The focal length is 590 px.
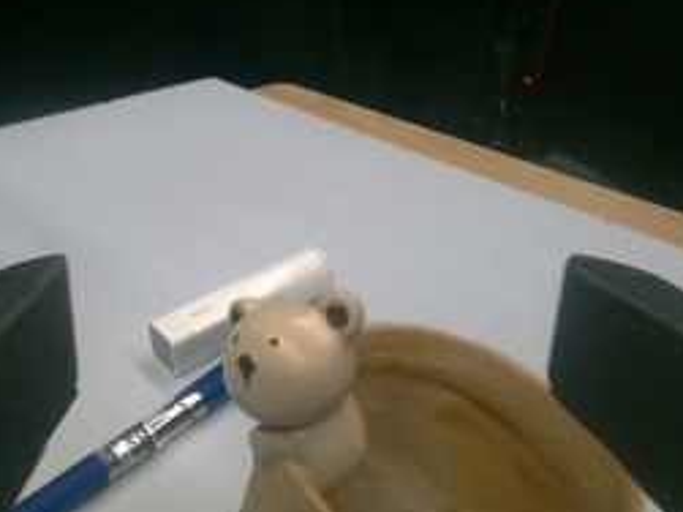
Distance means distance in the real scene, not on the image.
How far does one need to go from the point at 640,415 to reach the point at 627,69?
6.166ft

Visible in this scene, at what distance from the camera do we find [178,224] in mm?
346

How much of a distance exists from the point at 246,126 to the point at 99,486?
355 mm

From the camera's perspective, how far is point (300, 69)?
57.06 inches

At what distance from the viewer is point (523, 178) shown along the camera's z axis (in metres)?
0.479

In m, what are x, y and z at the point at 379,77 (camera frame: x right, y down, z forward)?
(0.084, -0.420, 1.415)

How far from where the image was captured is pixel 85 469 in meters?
0.185

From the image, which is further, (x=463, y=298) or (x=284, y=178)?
(x=284, y=178)

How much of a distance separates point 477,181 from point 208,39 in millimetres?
987

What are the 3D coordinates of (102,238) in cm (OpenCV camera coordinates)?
(-13.8, -1.0, 32.3)

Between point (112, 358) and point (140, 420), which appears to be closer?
point (140, 420)

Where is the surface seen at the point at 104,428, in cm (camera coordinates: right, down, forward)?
(-8.9, 6.5, 21.2)

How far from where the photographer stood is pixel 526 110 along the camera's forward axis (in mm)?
2040

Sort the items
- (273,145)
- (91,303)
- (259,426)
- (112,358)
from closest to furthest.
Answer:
(259,426) < (112,358) < (91,303) < (273,145)

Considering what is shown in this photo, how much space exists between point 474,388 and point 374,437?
3.7cm

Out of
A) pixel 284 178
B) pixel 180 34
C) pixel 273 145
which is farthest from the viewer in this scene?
pixel 180 34

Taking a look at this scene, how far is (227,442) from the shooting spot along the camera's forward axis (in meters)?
0.214

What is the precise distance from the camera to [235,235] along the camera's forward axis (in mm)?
341

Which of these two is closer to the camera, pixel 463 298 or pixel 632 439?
pixel 632 439

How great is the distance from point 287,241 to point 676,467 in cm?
27.5

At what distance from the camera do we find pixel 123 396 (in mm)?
227

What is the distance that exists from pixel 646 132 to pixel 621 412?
6.029ft

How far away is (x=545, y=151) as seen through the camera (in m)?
2.062
